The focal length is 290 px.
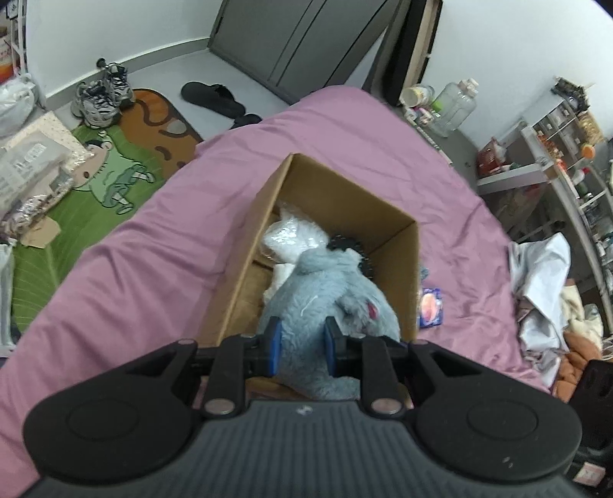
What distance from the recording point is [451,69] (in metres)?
0.80

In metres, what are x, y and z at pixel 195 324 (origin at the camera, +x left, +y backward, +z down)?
(0.096, -0.237, 0.061)

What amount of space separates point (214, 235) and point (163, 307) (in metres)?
0.09

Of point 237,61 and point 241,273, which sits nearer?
point 241,273

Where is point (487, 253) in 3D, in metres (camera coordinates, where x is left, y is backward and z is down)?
(-0.397, -0.522, -0.006)

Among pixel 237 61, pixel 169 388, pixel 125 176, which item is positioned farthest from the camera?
pixel 237 61

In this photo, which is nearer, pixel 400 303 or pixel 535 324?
pixel 400 303

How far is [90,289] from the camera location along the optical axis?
0.20m

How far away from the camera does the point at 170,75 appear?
98.5 cm

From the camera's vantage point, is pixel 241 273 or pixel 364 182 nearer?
pixel 241 273

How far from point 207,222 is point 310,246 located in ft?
0.36

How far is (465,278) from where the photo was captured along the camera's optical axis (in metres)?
0.43

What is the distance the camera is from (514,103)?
28.84 inches

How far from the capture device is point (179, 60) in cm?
105.3

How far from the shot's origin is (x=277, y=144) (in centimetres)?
37.1

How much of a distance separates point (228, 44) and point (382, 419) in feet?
5.27

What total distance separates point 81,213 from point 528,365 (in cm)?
119.3

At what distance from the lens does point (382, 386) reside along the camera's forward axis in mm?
65

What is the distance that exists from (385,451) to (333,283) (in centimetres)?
10.9

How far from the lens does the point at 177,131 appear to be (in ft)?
2.86

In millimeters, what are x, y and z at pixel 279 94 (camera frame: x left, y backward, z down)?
(112, -1209, -774)

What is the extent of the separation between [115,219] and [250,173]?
562 mm

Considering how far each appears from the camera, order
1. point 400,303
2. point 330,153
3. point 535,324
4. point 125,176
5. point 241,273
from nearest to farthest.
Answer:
1. point 241,273
2. point 400,303
3. point 330,153
4. point 535,324
5. point 125,176
